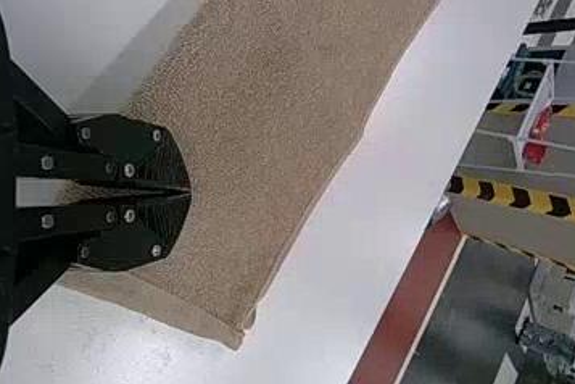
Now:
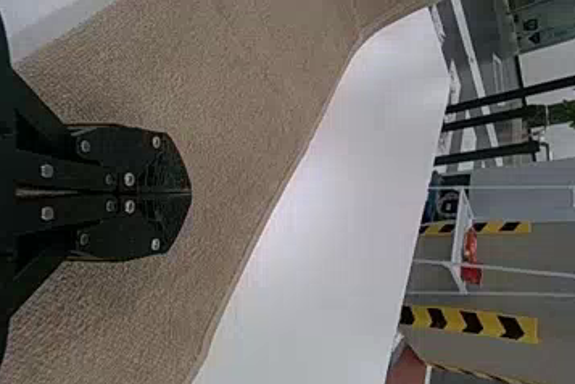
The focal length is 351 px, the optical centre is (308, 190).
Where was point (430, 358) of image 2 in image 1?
[467, 229]
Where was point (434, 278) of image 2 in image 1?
[493, 152]
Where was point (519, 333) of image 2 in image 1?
[566, 212]
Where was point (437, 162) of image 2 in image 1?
[528, 30]
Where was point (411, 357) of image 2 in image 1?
[449, 224]
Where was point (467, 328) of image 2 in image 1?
[515, 202]
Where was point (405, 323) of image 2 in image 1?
[452, 191]
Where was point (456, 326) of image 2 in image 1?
[504, 200]
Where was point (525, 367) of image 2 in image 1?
[560, 245]
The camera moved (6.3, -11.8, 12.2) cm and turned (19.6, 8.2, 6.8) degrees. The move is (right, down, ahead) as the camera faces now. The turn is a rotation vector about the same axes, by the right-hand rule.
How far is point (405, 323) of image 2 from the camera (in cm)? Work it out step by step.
In image 1: (452, 191)
Lens distortion: small
With the camera's turn undone = (452, 191) rotated by (-19.6, -8.2, -6.8) degrees = (408, 298)
Parallax in y = 298 − 323 = -25 px
Pixels from centre = 298 − 190 = 108 px
Depth = (focal length × move down − pixels from centre × move ahead) / parallax = (351 × (-11.8) − 108 × 12.2) / (-25) = (-4141.8 − 1317.6) / (-25) = -5459.4 / (-25) = 218.4 cm
